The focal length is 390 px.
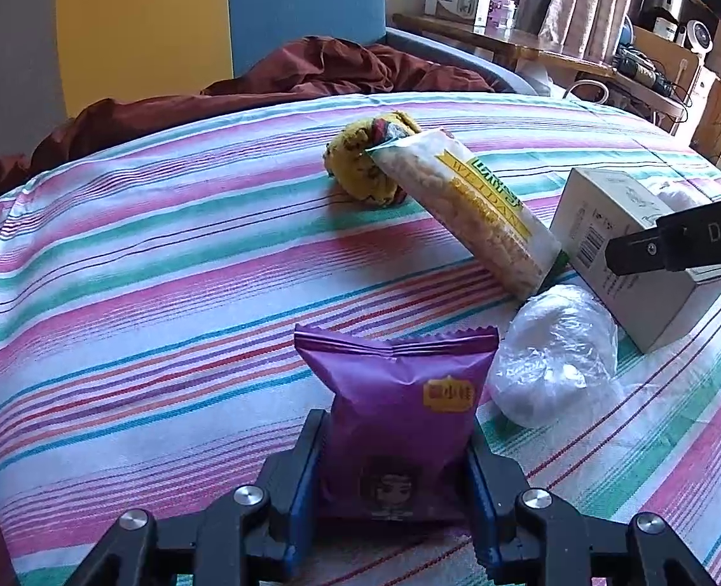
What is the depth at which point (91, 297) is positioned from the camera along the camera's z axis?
161 mm

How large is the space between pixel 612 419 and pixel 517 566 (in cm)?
10.4

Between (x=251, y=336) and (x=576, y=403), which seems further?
(x=251, y=336)

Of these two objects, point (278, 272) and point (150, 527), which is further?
point (278, 272)

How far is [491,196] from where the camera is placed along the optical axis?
0.578 feet

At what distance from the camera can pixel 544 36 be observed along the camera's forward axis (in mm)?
1168

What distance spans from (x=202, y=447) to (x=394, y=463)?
69 millimetres

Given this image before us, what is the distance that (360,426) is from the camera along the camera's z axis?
9.0cm

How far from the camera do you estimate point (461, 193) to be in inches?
6.66

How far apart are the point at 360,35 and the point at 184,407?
3.085ft

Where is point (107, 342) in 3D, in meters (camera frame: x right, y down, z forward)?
(-0.112, 0.019, 0.144)

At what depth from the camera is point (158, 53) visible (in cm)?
62.2

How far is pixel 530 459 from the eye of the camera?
119 mm

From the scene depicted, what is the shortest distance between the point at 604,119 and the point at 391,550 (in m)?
0.60

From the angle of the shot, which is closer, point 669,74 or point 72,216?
point 72,216

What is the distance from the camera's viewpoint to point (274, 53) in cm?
46.9

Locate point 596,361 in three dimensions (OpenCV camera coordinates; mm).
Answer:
(77, 22, 110)

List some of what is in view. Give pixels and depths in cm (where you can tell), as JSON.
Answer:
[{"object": "crumpled clear plastic bag", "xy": [556, 356]}, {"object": "striped tablecloth", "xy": [152, 283], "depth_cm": 17.1}, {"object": "purple snack packet", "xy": [400, 416], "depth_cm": 9.0}]
